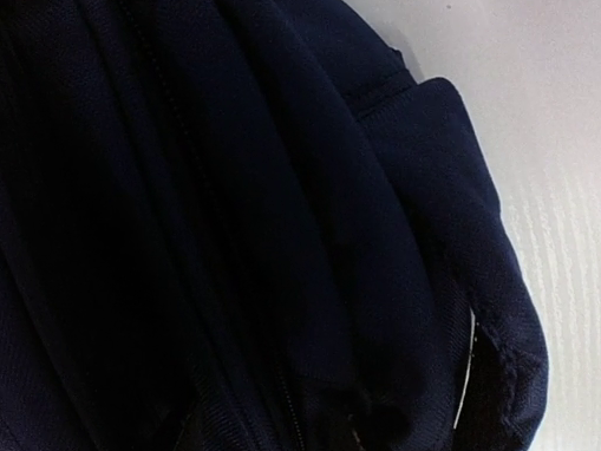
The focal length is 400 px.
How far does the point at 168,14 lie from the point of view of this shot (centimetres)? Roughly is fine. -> 8
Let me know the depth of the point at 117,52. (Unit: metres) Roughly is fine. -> 0.08
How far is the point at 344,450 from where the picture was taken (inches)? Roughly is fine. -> 3
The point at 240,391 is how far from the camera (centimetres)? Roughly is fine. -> 9
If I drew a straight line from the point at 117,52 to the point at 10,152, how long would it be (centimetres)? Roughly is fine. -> 4
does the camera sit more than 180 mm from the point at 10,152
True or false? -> False.
